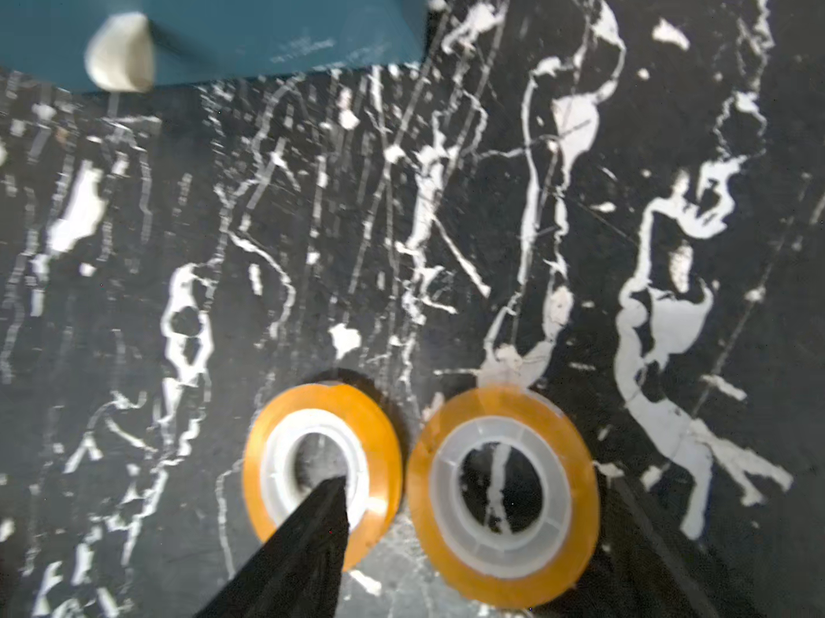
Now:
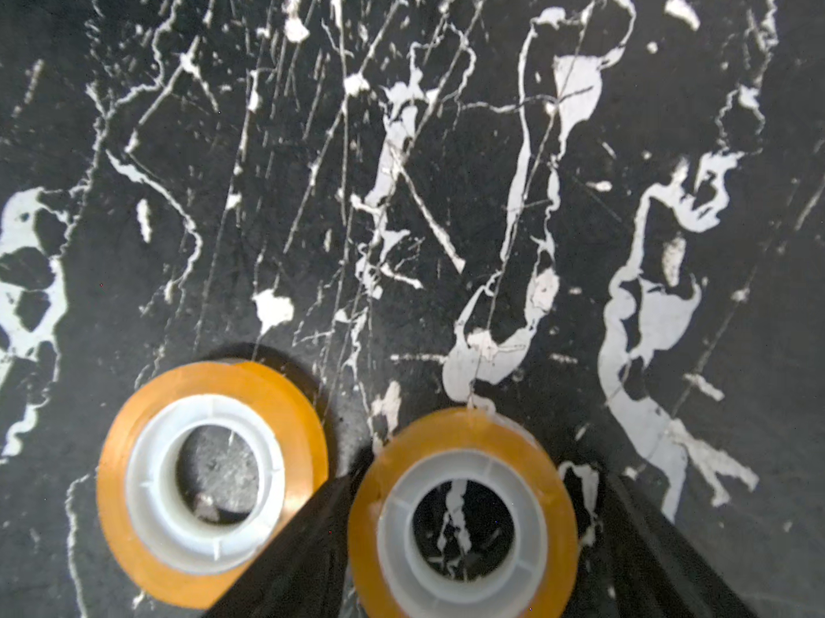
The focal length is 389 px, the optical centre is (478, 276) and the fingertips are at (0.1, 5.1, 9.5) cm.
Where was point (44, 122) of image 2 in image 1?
[192, 217]
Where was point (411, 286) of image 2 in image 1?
[447, 312]
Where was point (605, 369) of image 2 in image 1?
[621, 374]
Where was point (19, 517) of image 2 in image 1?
[191, 501]
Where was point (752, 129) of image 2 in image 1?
[753, 132]
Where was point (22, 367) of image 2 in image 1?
[188, 392]
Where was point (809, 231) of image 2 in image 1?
out of view
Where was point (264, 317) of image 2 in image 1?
[338, 345]
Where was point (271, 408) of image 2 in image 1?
[357, 421]
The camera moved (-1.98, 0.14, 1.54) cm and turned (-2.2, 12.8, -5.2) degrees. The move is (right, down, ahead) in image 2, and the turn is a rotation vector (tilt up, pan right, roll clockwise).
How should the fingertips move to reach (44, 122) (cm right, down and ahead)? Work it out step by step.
Match in image 1: (192, 217)
Lens distortion: small, but non-square pixels can throw off triangulation
Depth by eye ≈ 11.0 cm
Right of the camera ≈ -12.3 cm
Down from the camera ≈ -4.1 cm
From the fingertips = (right, down, depth) - fingertips = (-12.3, -4.1, 11.0) - (0.1, 5.1, 9.5) = (-12.4, -9.2, 1.5) cm
Between the fingers? no
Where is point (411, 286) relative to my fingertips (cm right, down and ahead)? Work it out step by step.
Match in image 1: (447, 312)
Lens distortion: small
With the camera's turn undone = (447, 312) rotated by (2.2, -12.8, 5.2) degrees = (354, 291)
Disparity in x = 354 - 411 = -57 px
Pixels from centre = 354 - 478 = -124 px
Depth = (focal length * move right - pixels from centre * move ahead) / disparity = (389 * (-1.98) - (-124) * 1.54) / (-57) = (-770.22 - (-190.96)) / (-57) = -579.26 / (-57) = 10.2 cm
Right of the camera = (x - centre x) * depth / focal length = (411 - 478) * 10.2 / 389 = -1.8 cm
Down from the camera = (y - centre y) * depth / focal length = (286 - 276) * 10.2 / 389 = 0.3 cm
From the fingertips = (right, down, depth) - fingertips = (-1.8, 0.3, 10.2) - (0.1, 5.1, 9.5) = (-1.9, -4.8, 0.7) cm
Between the fingers? no
